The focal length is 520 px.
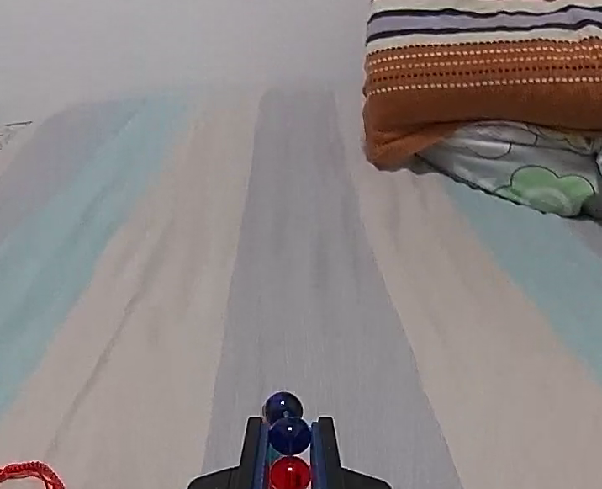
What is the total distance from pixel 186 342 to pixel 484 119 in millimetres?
533

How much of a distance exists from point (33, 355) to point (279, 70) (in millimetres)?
892

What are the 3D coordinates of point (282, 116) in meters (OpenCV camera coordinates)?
(-0.033, -0.243, 0.962)

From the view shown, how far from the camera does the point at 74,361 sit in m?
0.359

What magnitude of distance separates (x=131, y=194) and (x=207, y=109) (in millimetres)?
375

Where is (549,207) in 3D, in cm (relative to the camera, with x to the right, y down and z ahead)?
(35.7, -6.1, 68.7)

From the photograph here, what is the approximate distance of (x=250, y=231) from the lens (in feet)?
1.900

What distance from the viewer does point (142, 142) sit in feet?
2.804

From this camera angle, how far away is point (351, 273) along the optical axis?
19.48 inches

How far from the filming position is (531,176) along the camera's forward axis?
691mm

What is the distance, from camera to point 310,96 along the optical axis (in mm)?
1054

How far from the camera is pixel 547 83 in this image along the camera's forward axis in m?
0.609

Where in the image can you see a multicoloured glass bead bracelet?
[287, 475]

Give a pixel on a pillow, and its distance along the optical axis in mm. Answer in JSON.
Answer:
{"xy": [575, 71], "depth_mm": 584}

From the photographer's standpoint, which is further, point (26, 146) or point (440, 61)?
point (26, 146)

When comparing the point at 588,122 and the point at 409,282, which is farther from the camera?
the point at 588,122

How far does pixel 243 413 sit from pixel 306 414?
4.1 cm

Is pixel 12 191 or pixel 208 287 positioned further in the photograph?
pixel 12 191

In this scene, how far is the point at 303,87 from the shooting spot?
1.103 meters
